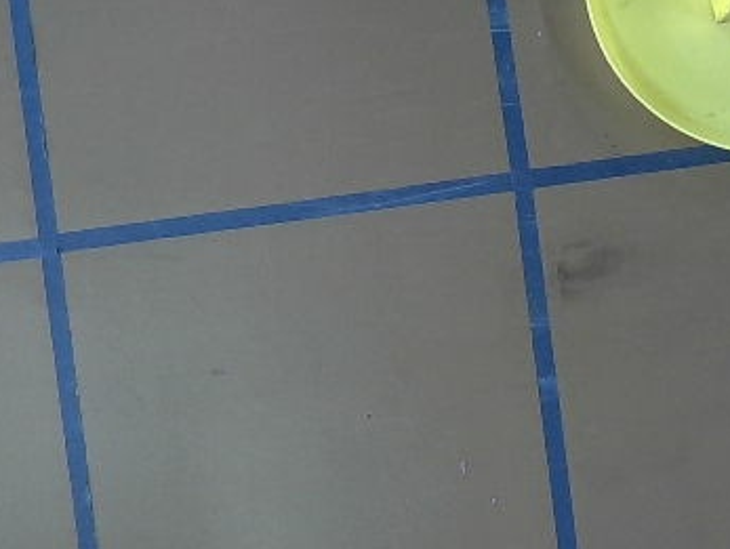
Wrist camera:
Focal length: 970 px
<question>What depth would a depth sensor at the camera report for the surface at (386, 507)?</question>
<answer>50.8 cm.</answer>
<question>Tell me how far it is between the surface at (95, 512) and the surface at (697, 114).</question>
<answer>37.0 cm or so.</answer>
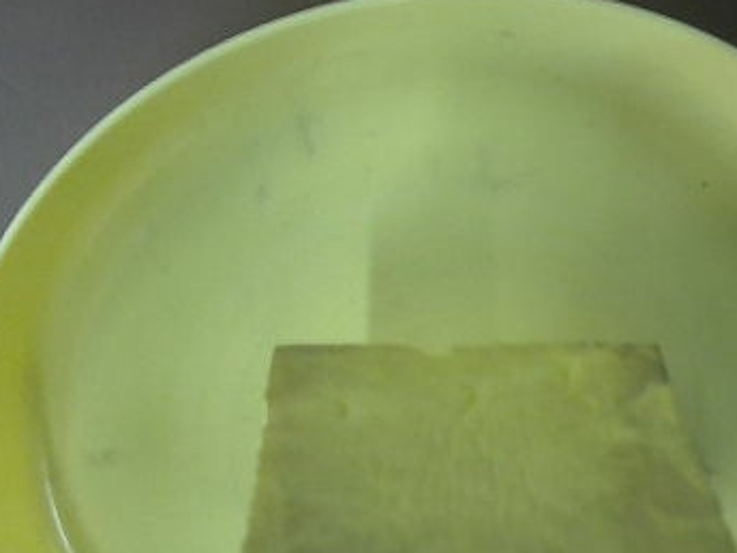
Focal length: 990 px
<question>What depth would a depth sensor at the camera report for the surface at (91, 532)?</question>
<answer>20.6 cm.</answer>
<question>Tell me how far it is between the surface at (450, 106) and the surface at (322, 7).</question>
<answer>3.1 cm or so.</answer>
